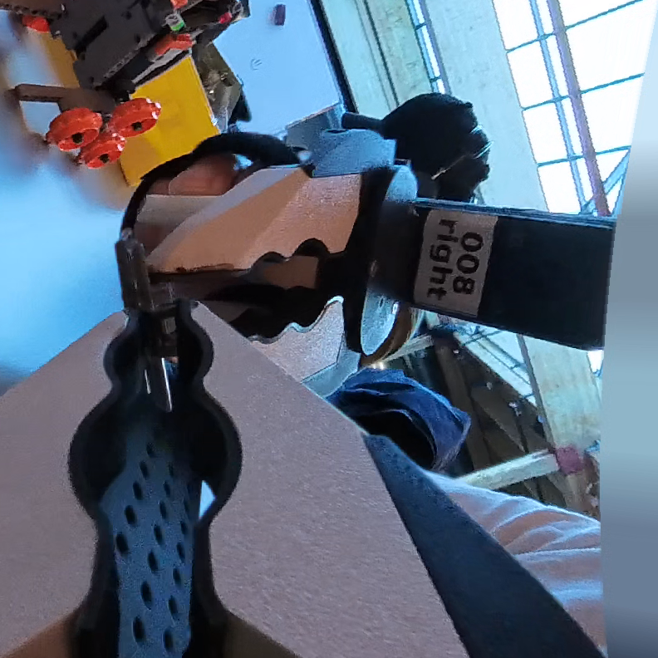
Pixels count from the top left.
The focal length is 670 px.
**Question:** For this image, determine the depth of pixel (559, 336).
**Answer:** Depth: 26.6 cm.

**Question:** How far back from the lens is pixel (277, 639)?
**Answer:** 6.7 cm or so.

**Question:** How far is it from pixel (412, 509) over to pixel (345, 232)?
**Answer:** That's roughly 15.4 cm.

**Question:** Depth reading at pixel (313, 628)?
**Answer:** About 6.9 cm from the camera.

**Question:** I'd like to know which is nearer the camera: pixel (345, 232) or pixel (543, 295).
**Answer:** Pixel (345, 232) is the nearer one.

**Question:** How far away from the viewer does pixel (412, 509) sit?
**Answer:** That's 8.7 cm.

**Question:** Is pixel (353, 385) less than 70 cm away from where the picture was taken? Yes or no?
**Answer:** No.

